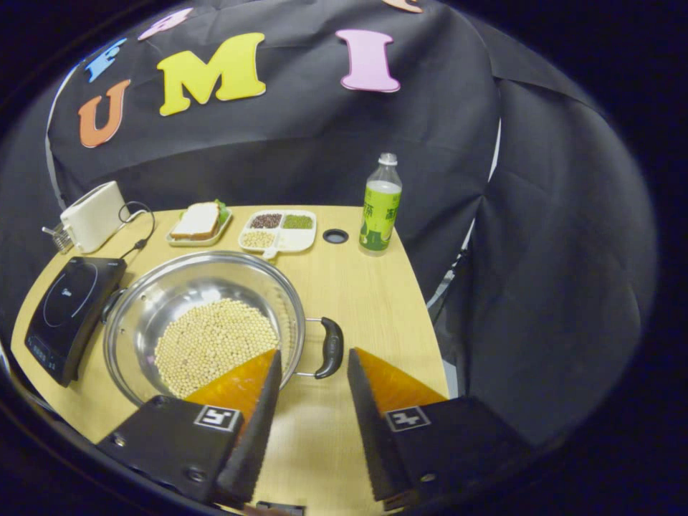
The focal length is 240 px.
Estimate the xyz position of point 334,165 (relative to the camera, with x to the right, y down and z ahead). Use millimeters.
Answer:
(-22, -325, 666)

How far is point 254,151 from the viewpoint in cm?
60.0

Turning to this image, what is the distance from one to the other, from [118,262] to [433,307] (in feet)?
4.478

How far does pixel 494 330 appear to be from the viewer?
0.671m

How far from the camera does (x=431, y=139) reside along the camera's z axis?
1.961ft

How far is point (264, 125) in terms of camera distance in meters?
0.545

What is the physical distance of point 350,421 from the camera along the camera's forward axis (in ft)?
0.669

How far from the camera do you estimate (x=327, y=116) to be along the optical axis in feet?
1.803

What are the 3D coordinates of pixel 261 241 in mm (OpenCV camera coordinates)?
(-170, -41, 458)

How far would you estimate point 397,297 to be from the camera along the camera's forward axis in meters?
0.373

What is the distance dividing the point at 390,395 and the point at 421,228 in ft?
2.666

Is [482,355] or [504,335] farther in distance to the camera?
[482,355]

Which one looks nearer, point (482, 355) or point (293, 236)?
point (293, 236)

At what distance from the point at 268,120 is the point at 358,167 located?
1.056 ft

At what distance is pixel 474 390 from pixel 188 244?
1140mm

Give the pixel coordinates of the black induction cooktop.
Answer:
(69,308)

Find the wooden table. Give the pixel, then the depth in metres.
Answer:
(370, 300), 0.365 metres

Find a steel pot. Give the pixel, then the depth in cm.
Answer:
(198, 300), 31.1 cm

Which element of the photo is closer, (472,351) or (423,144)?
(423,144)

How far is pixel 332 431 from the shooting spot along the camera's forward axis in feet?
0.627
